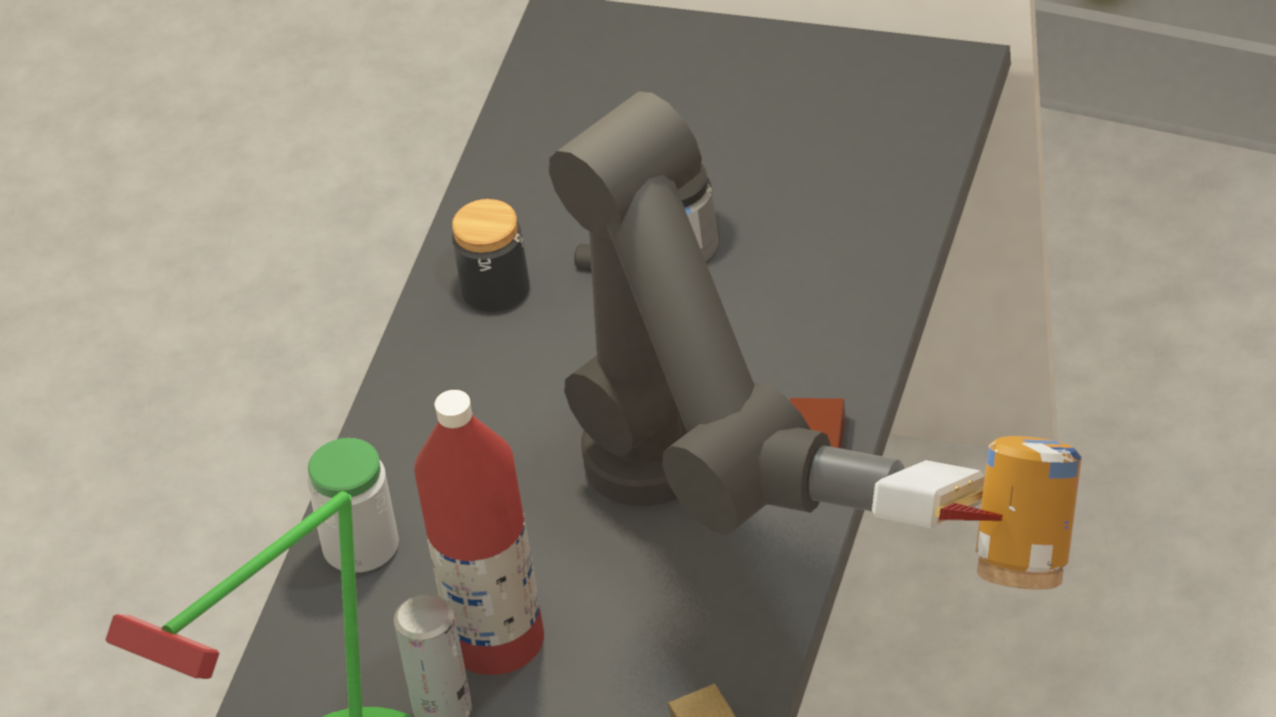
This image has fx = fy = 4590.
Estimate depth: the bottle seen at (478, 539). In cm, please.
402
How far is pixel (981, 710) from me, looking through this camera, in cm?
493
distance camera the jar seen at (489, 256)
In cm, please.
442
Which is further off, the can seen at (432, 657) or pixel (922, 589)?
pixel (922, 589)
